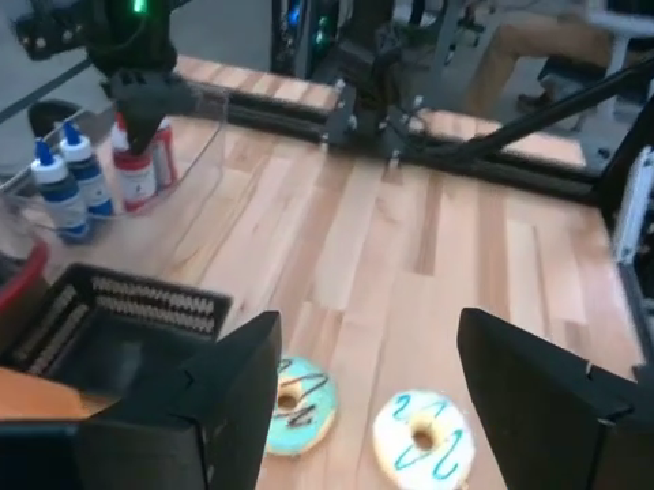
Prompt: Along the camera's optical axis, how much farther is the surface at column 444, row 83 than the surface at column 423, row 437? Report lengths in millimetres.
Response: 2354 mm

Prompt: which is nearer, the surface at column 440, row 407 or the surface at column 402, row 290
Response: the surface at column 440, row 407

Prompt: dist the surface at column 433, row 242 to the surface at column 423, row 437? Report lengths in millimetres.
Response: 257 mm

Prompt: What's the distance to the surface at column 624, row 331 from the camera position? Report lengths in millimetres.
Response: 482 mm

Prompt: From where this photo was taken, how far away is the surface at column 433, row 242? Report lengths in millimetres.
Response: 553 mm

Prompt: the depth at the surface at column 495, row 143? Report lengths in millimetres.
Response: 618 mm

